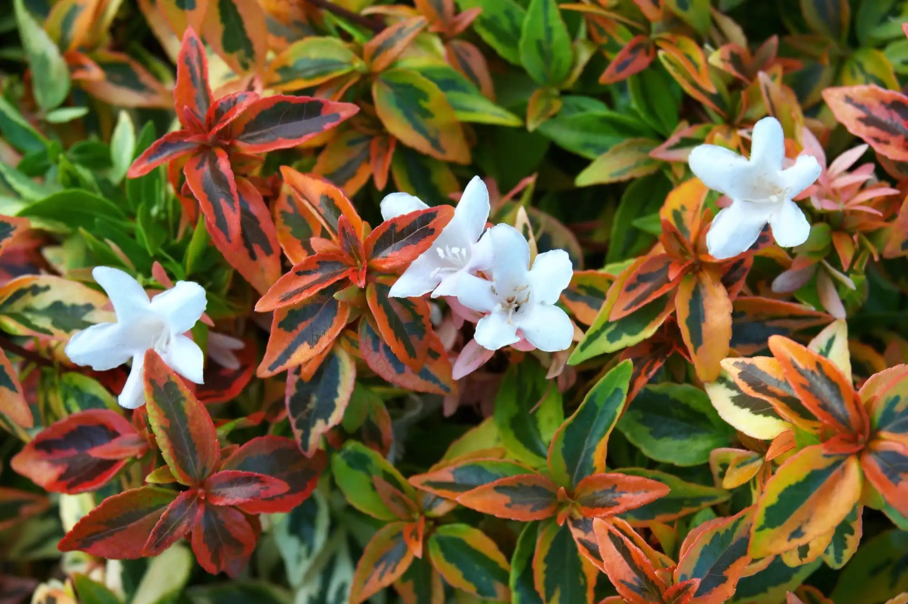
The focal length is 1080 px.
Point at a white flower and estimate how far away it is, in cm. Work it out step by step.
Position in the image: (755, 191)
Opposite edges: (744, 250), (768, 117)
Size in pixels = sqrt((768 - 744)^2 + (250 - 117)^2) = 135 px
True size ≈ 2.2 cm
Distance from the camera = focal length * true size / size in pixels = 1080 * 2.2 / 135 = 17.6 cm
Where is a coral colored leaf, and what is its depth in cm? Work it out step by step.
Position in the image: (179, 423)
Opposite edges: (148, 350), (202, 479)
Size in pixels = sqrt((202 - 148)^2 + (479 - 350)^2) = 140 px
True size ≈ 2.4 cm
Distance from the camera = focal length * true size / size in pixels = 1080 * 2.4 / 140 = 18.5 cm
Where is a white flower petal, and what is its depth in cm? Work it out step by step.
Position in the image: (736, 228)
Opposite edges: (709, 251), (770, 203)
Size in pixels = sqrt((770 - 709)^2 + (251 - 203)^2) = 78 px
True size ≈ 1.3 cm
Distance from the camera = focal length * true size / size in pixels = 1080 * 1.3 / 78 = 18.0 cm
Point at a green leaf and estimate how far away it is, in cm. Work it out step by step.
Position in the image: (675, 424)
Opposite edges: (624, 413), (733, 438)
Size in pixels = sqrt((733 - 624)^2 + (438 - 413)^2) = 112 px
True size ≈ 2.1 cm
Distance from the camera = focal length * true size / size in pixels = 1080 * 2.1 / 112 = 20.2 cm
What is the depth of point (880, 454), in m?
0.157
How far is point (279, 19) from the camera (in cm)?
22.4
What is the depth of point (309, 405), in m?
0.194
